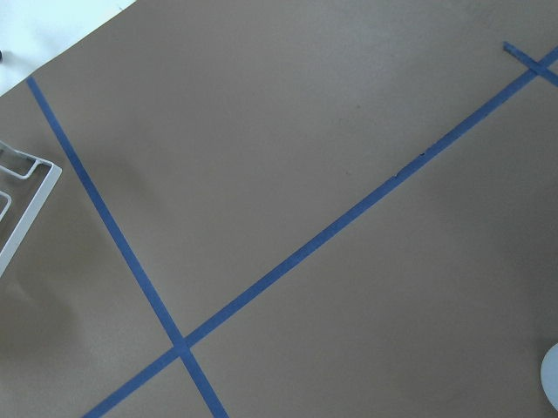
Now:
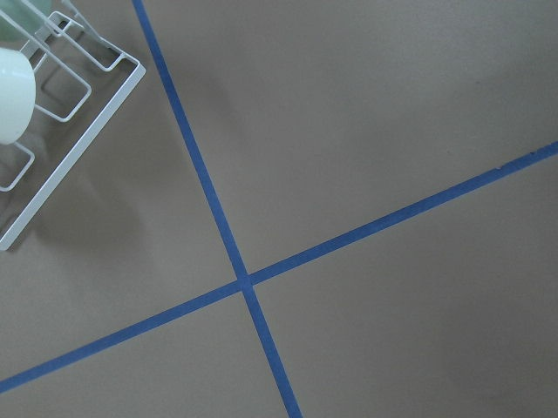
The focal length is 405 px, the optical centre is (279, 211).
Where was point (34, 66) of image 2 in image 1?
out of view
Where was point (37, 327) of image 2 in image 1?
out of view
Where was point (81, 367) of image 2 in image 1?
out of view
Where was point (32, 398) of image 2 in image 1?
out of view
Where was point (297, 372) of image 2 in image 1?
out of view
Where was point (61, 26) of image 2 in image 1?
out of view
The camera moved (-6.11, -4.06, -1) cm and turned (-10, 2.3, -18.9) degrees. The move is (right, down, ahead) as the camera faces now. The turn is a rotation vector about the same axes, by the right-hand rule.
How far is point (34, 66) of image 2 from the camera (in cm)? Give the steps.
Same point in image 1: out of view, so can't triangulate
Estimated depth ~ 36.4 cm
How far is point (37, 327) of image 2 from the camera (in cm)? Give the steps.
Same point in image 1: out of view, so can't triangulate
Estimated depth ~ 33.0 cm
